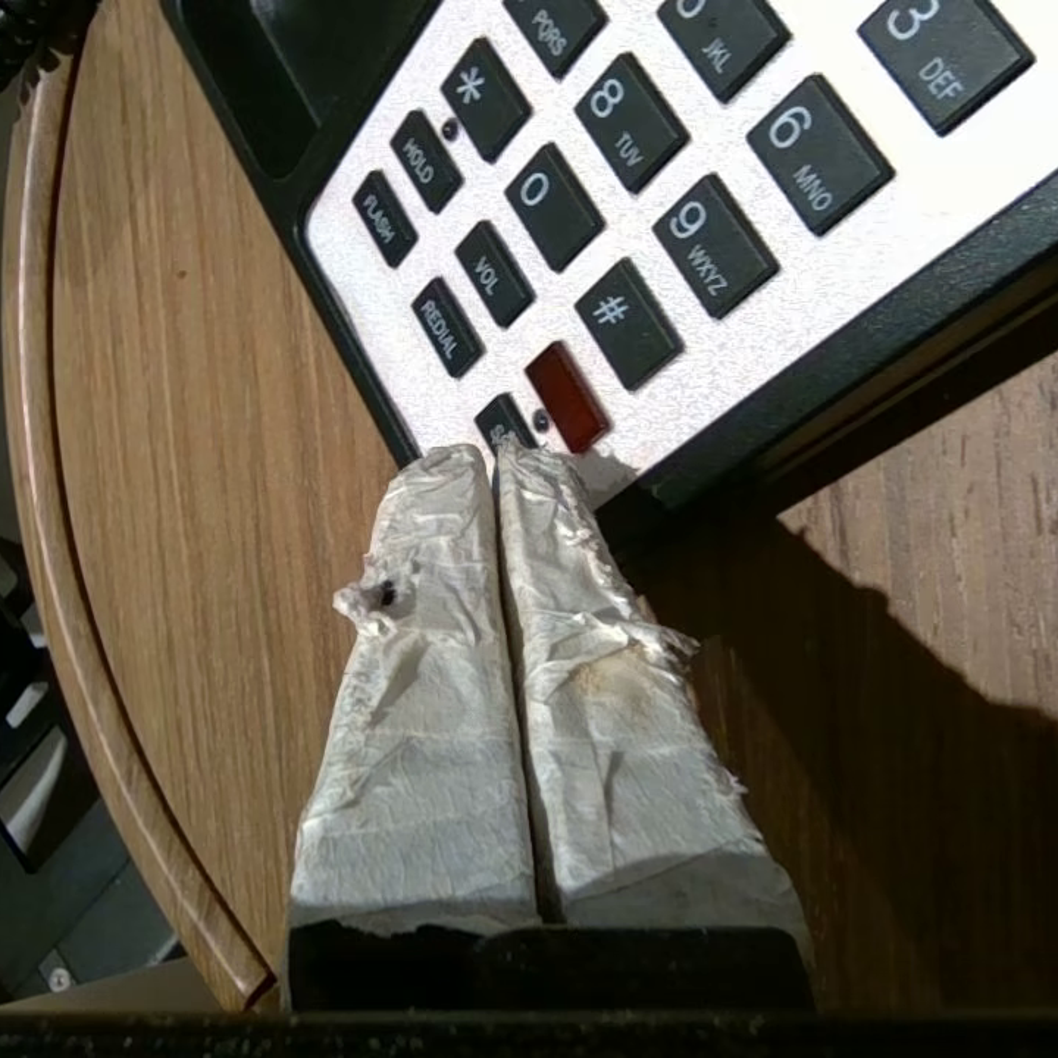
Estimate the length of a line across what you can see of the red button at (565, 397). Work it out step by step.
Physical size ≈ 1.5 cm
Edge pixels: (541, 352), (591, 444)
Size in pixels = √((591 - 541)² + (444 - 352)²) = 105 px
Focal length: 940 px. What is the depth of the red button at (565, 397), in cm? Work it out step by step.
Distance = focal length × physical size / size in pixels = 940 × 1.5 / 105 = 13.4 cm
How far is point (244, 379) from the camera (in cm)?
23.5
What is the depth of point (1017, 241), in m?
0.09
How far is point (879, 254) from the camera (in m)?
0.10
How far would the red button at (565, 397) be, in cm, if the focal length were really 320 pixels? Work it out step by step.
Distance = focal length × physical size / size in pixels = 320 × 1.5 / 105 = 4.6 cm
